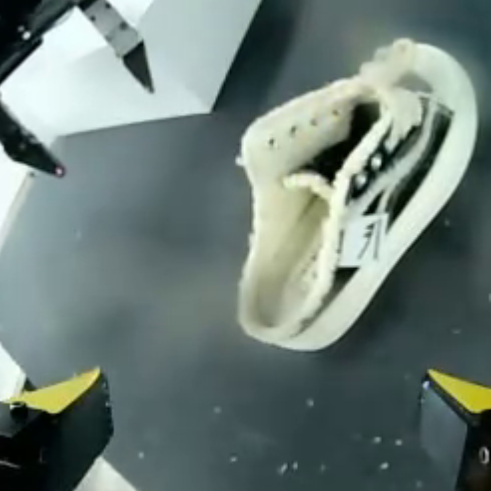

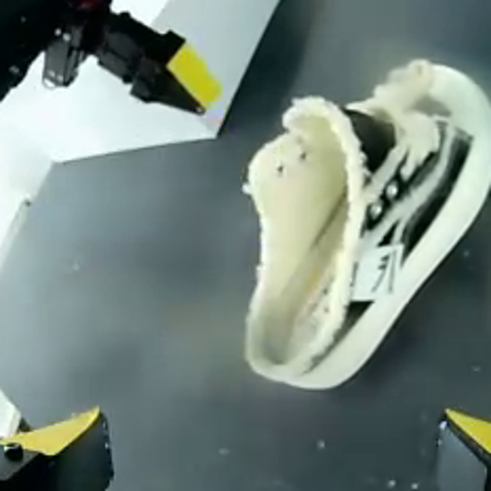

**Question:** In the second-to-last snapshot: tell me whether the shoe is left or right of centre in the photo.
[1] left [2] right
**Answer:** [2]

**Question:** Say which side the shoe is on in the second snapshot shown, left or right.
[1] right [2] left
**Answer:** [1]

